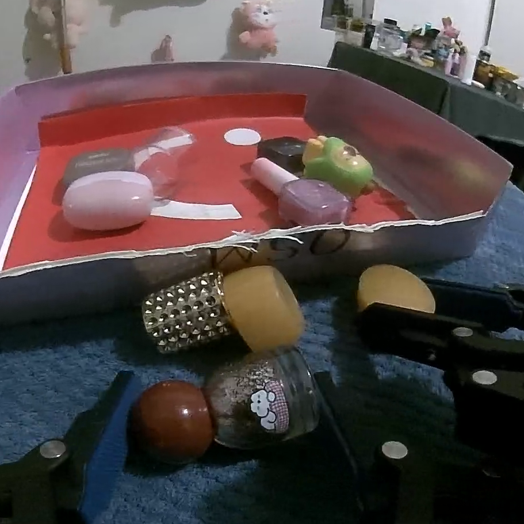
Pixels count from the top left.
Q: If the red-brown cap seen at (172, 421) were dragged vertically to the bottom of the photo, would the bottom-left quarter contain it?
A: yes
Q: Would someone who claims the red-brown cap seen at (172, 421) lies right of the image centre be mistaken?
A: yes
